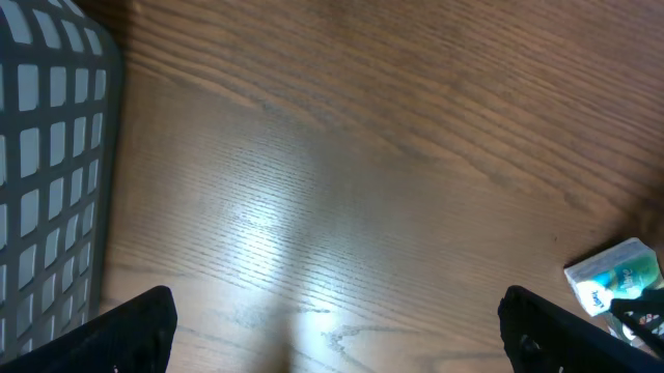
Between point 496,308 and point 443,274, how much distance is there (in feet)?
0.26

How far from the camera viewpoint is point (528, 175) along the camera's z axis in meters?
0.32

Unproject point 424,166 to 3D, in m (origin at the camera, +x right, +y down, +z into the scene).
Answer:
(0.085, -0.020, 0.314)

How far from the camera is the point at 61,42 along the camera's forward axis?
7.39 inches

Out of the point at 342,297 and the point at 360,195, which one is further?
the point at 342,297

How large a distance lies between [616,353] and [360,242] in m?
0.28

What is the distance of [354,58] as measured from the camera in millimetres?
282

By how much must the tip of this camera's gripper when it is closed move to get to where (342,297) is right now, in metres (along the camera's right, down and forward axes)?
(0.011, 0.082, 0.257)

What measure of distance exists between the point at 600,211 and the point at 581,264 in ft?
0.19

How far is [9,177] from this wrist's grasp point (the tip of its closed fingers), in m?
0.18

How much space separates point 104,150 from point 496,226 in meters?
0.36

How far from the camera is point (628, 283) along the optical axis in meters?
0.33

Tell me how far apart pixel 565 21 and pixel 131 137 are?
385 mm

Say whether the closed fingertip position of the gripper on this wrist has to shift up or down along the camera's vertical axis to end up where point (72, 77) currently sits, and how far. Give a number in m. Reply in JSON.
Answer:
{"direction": "up", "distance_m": 0.101}

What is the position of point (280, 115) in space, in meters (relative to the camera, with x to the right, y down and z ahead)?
(-0.046, -0.062, 0.292)

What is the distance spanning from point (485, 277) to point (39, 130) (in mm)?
386

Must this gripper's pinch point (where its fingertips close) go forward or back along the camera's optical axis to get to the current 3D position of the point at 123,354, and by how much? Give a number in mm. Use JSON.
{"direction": "back", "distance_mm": 18}

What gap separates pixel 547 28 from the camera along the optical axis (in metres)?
0.28

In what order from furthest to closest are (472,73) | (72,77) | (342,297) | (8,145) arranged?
(342,297) > (472,73) > (72,77) > (8,145)

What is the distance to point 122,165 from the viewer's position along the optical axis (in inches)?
11.70

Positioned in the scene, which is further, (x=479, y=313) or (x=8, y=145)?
(x=479, y=313)

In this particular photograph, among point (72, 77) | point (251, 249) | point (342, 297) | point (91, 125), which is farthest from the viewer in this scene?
point (342, 297)

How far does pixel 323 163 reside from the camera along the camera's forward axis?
1.007 feet

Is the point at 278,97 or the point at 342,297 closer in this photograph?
the point at 278,97

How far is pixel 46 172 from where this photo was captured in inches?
7.83

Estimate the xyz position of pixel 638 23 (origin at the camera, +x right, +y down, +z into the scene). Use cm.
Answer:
(26.1, -14.1, 28.6)

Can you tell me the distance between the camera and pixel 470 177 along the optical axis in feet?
1.05
